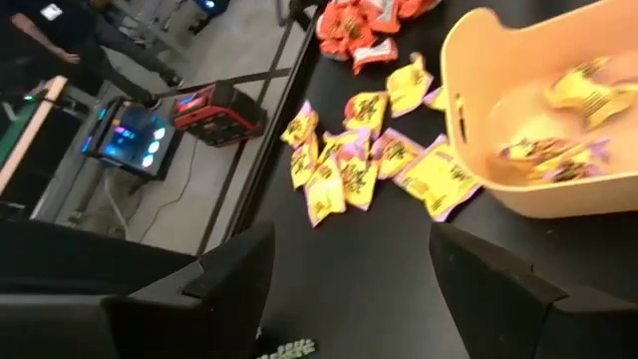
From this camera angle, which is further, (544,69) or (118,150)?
(118,150)

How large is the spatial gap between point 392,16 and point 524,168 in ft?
1.056

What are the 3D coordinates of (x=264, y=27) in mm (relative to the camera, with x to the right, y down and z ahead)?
(-466, -1259, 2607)

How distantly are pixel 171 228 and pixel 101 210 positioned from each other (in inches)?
34.88

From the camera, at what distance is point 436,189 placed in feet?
1.158

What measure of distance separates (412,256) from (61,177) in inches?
113.08

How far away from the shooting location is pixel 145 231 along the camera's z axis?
240.5cm

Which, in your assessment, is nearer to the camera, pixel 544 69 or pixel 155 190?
pixel 544 69

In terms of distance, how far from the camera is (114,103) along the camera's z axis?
233.9 cm

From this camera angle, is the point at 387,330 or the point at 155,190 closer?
the point at 387,330

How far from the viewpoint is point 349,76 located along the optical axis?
1.748ft

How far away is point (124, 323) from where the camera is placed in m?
0.038

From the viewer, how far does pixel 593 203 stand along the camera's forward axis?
23.6cm

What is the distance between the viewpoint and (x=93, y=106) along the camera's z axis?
8.162 ft

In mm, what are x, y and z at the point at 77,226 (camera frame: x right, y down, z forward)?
(-1946, 352, 2538)

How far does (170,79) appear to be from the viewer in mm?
3183

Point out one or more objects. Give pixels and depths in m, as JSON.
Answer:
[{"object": "yellow bin", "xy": [469, 90], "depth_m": 0.324}, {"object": "yellow scatter", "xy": [348, 159], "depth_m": 0.435}]

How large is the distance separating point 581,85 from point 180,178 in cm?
249.6
